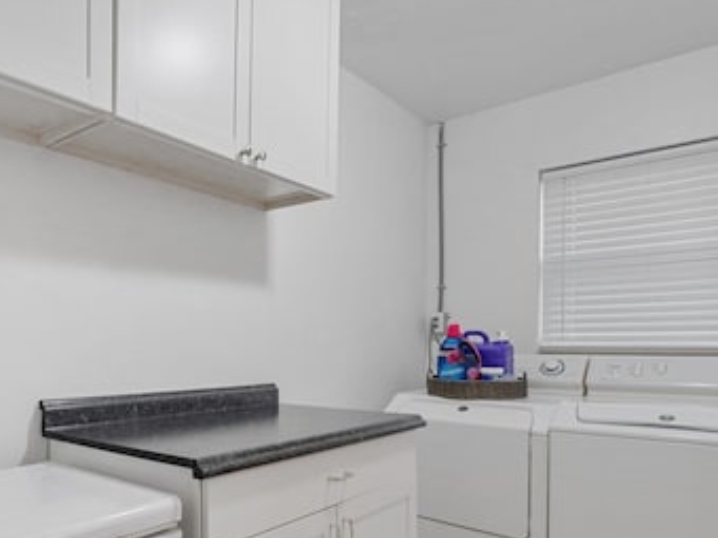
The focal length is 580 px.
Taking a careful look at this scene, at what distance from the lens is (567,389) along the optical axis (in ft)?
9.02

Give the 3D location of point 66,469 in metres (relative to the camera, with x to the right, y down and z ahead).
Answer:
(-0.68, 0.47, 1.20)

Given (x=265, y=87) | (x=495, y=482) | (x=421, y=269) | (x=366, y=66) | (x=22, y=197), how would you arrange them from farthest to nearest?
(x=421, y=269)
(x=366, y=66)
(x=495, y=482)
(x=265, y=87)
(x=22, y=197)

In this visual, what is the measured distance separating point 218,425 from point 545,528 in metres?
1.35

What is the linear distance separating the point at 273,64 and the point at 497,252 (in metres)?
1.83

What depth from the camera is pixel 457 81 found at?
2.99 m

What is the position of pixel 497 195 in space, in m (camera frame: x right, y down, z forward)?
(0.68, -0.36, 3.28)

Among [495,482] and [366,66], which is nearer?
[495,482]

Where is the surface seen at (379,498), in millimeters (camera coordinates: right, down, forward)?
(53, 663, 1628)

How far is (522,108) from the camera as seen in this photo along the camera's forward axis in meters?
3.27

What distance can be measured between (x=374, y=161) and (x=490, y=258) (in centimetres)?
82

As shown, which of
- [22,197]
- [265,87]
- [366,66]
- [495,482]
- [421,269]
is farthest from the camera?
[421,269]

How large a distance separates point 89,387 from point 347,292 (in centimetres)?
142

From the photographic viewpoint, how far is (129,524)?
911 mm

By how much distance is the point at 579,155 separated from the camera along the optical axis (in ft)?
10.2

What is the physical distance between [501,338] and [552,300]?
15.0 inches

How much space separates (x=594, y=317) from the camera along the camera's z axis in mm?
3011

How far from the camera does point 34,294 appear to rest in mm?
1333

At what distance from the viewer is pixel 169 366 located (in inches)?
67.2

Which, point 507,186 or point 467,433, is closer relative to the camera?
point 467,433

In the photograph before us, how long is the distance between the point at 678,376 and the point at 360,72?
1865 millimetres

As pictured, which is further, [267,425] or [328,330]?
[328,330]

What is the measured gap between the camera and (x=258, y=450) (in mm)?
1180
